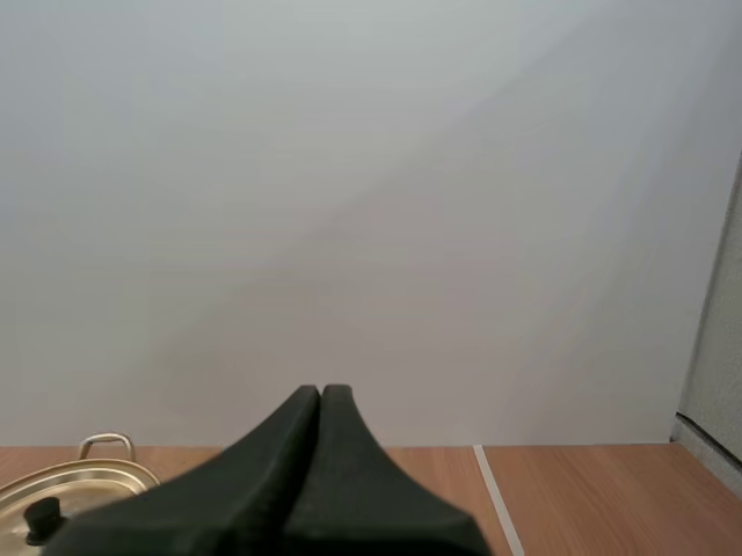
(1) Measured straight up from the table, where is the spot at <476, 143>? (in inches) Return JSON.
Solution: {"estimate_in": 14.6}
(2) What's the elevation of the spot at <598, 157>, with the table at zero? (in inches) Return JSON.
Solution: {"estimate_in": 14.1}
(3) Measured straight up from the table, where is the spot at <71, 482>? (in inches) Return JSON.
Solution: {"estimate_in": 2.7}
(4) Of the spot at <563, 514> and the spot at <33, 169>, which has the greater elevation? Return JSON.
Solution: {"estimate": "spot at <33, 169>"}
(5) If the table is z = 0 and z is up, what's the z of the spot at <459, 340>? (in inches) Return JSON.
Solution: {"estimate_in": 5.8}
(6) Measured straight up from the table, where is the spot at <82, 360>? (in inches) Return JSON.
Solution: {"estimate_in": 4.8}
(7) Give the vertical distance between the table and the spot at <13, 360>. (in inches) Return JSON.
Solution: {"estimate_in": 4.8}
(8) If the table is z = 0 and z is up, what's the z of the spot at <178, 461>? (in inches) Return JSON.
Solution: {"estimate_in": 0.0}
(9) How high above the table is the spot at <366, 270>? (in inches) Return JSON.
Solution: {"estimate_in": 9.2}
